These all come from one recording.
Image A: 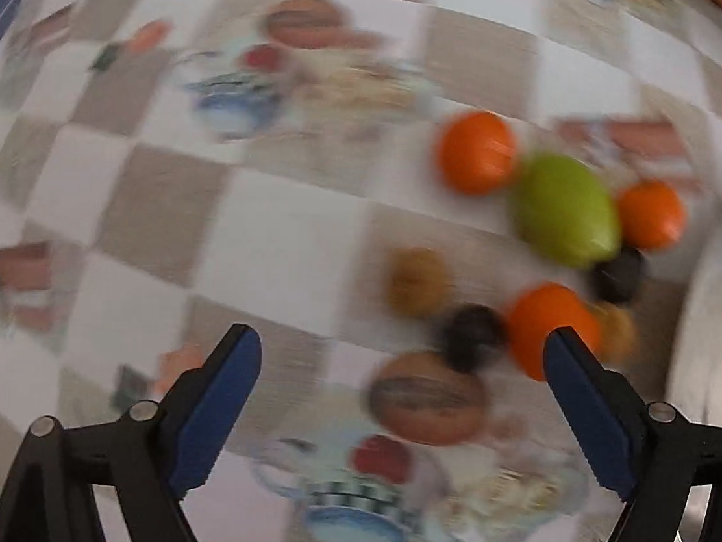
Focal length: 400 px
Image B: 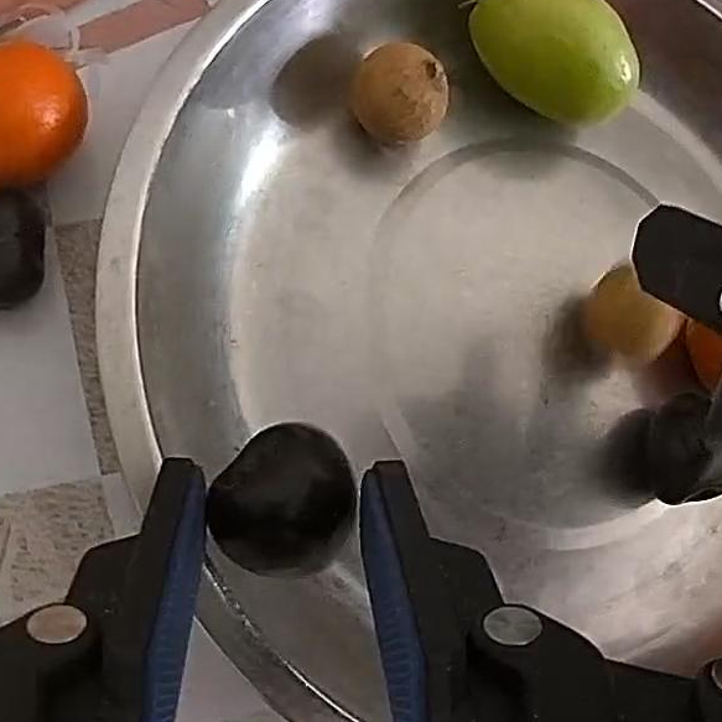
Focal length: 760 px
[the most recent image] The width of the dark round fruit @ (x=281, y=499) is two centimetres.
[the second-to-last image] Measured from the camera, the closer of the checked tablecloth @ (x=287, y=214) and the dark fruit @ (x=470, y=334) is the dark fruit.
